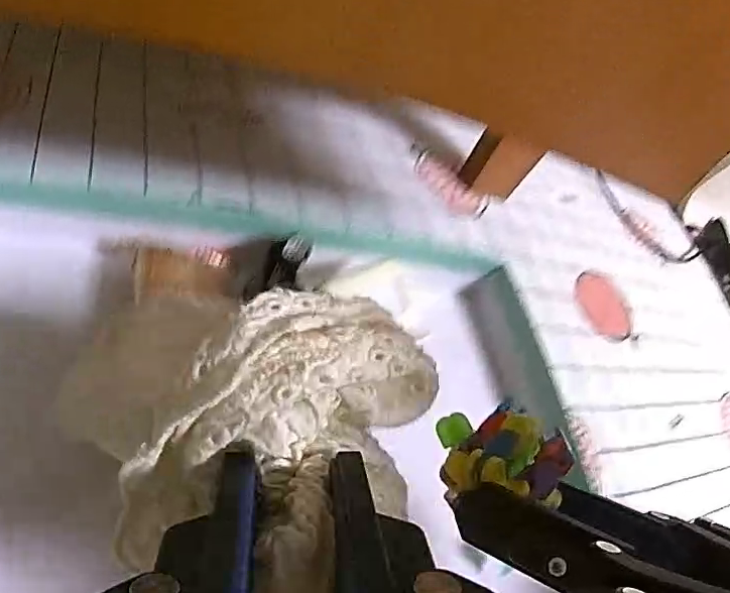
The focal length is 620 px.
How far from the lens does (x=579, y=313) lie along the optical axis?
1.376 feet

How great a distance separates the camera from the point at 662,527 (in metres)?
0.17

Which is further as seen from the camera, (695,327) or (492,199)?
(695,327)

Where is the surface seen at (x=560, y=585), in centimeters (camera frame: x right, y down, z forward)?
(5.2, 7.3, 14.2)

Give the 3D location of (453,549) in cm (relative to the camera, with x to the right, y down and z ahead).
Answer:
(4.1, 11.0, 25.4)

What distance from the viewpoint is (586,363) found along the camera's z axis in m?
0.39

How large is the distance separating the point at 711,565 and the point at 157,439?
17.0 cm

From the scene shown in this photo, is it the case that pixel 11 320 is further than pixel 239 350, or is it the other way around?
pixel 11 320

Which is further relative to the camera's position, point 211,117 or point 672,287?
point 672,287

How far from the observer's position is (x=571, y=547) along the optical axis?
147mm

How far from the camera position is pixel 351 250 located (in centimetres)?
30.6

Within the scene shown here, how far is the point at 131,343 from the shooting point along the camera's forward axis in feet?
0.48

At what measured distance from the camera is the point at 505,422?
19.1 cm

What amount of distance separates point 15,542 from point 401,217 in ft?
0.93

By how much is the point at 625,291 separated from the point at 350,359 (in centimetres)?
40.6

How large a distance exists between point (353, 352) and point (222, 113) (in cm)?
26.5

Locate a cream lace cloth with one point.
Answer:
(288, 366)

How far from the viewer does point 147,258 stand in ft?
0.78
